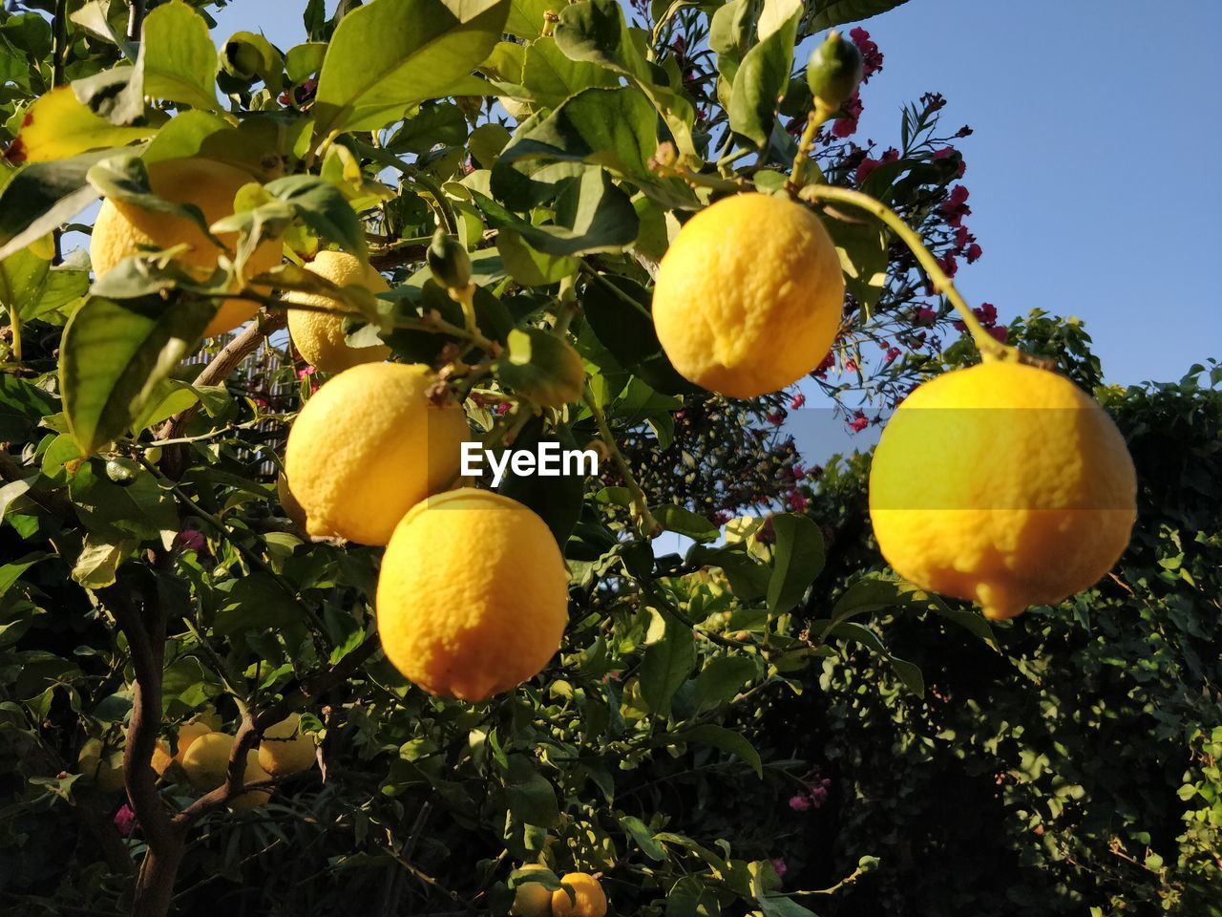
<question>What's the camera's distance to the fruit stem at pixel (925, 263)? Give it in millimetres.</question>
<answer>352</answer>
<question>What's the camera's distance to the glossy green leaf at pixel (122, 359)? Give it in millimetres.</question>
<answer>377</answer>
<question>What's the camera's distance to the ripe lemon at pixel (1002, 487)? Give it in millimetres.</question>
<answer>349</answer>
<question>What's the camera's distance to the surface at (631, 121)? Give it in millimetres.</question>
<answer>430</answer>
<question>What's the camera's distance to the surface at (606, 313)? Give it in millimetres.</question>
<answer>491</answer>
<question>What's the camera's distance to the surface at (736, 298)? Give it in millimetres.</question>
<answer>371</answer>
